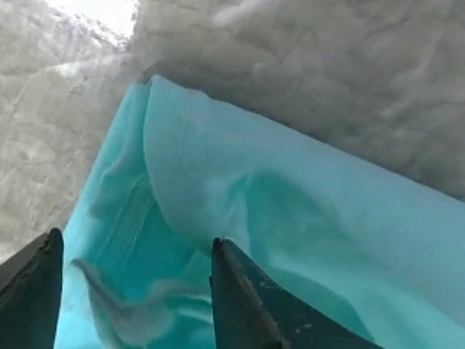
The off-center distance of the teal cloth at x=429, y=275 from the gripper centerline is 7.8 cm to the right.
